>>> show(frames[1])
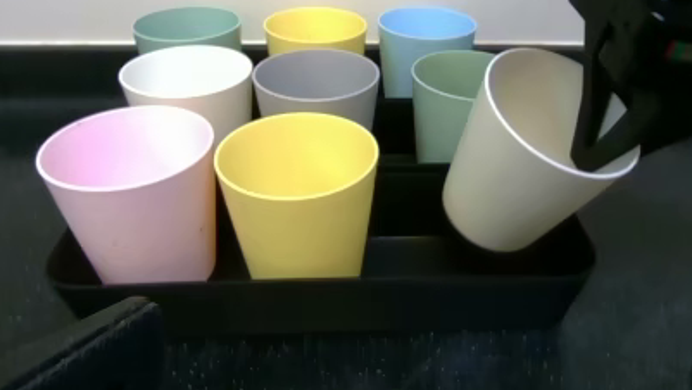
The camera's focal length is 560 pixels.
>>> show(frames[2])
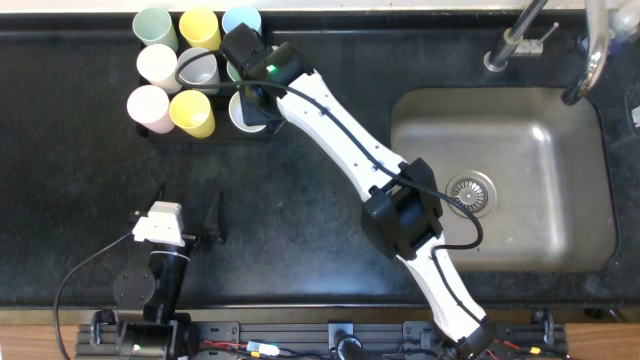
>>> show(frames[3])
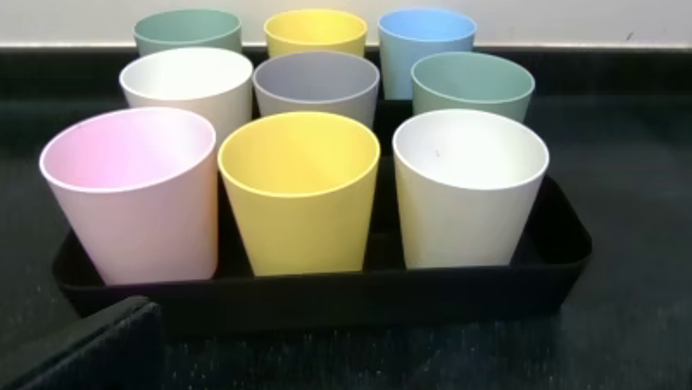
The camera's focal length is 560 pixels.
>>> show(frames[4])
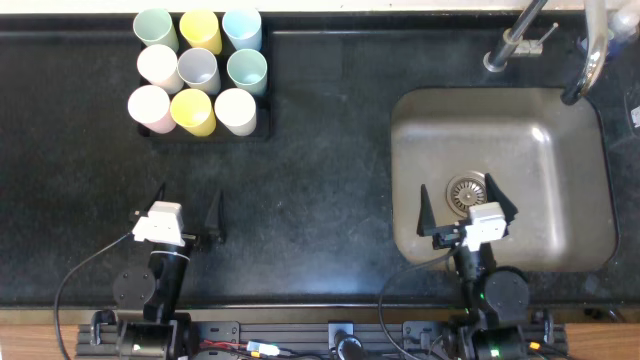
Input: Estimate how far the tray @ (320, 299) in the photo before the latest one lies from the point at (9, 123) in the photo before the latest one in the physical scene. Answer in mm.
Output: It's about 351mm.
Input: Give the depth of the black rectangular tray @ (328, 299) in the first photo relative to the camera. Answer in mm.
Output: Maybe 268mm.
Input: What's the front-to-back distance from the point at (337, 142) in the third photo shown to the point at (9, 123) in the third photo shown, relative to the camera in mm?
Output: The gap is 185mm.
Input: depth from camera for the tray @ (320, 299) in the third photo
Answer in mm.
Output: Around 268mm.
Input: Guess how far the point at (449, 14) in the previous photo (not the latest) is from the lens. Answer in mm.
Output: Approximately 423mm.
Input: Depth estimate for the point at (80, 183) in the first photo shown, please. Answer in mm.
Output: 276mm from the camera.
